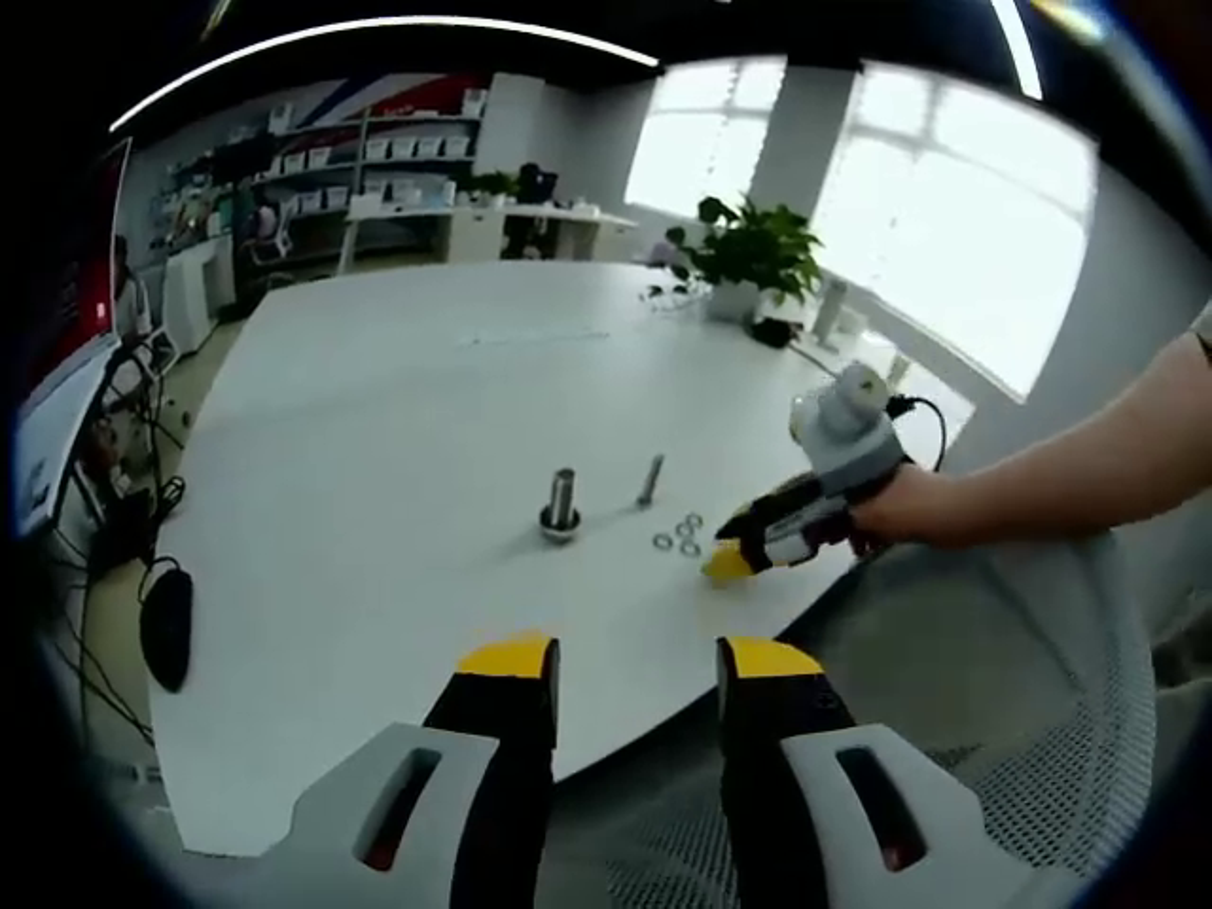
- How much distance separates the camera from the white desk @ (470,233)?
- about 245.1 cm
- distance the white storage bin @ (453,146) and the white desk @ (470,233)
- about 269.7 cm
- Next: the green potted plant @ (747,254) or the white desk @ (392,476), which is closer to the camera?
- the white desk
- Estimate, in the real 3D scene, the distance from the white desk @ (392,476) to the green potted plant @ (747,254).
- about 92.7 cm
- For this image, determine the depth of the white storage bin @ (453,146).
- about 348.8 cm
